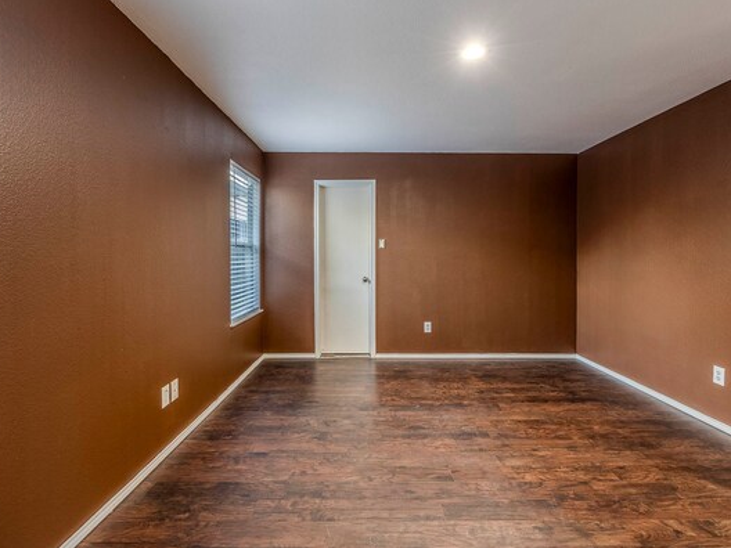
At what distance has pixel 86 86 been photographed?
62.1 inches

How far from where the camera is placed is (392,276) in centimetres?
419

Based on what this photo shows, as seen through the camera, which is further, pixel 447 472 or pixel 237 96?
pixel 237 96

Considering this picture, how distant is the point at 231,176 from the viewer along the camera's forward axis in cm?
327

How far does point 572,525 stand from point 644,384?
2.13 meters

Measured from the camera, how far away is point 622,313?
340cm

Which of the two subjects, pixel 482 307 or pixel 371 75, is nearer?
pixel 371 75

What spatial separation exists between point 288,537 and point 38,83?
1.99 meters

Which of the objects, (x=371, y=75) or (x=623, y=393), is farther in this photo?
(x=623, y=393)

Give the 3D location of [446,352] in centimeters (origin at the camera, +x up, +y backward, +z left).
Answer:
(-88, -420, -92)

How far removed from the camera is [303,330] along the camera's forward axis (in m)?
4.25

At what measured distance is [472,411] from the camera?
9.15 ft

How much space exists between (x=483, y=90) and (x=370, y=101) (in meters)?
0.81

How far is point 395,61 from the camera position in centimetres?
214

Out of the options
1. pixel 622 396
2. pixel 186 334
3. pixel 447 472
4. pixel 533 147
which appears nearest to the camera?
pixel 447 472

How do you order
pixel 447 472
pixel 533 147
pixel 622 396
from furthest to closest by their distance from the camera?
pixel 533 147
pixel 622 396
pixel 447 472

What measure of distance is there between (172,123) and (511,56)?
2.01 metres

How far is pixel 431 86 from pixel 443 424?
231 centimetres

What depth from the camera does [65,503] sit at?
5.00 ft

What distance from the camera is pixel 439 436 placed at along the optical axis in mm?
2419

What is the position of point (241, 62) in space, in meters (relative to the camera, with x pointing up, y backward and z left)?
(1.25, -2.20, 0.73)

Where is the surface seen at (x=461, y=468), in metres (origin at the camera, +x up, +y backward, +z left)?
(-1.07, -2.06, -0.54)

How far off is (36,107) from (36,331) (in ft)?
2.61
